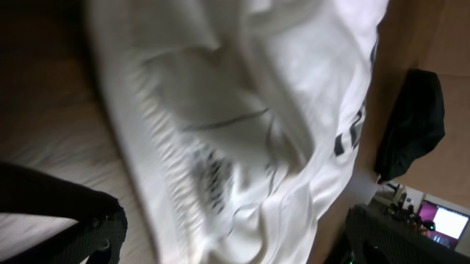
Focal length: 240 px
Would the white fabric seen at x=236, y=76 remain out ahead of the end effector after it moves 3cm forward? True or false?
False
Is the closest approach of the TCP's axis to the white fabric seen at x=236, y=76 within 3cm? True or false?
False
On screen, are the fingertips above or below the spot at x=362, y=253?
Above
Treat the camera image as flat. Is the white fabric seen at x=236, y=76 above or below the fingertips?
Above
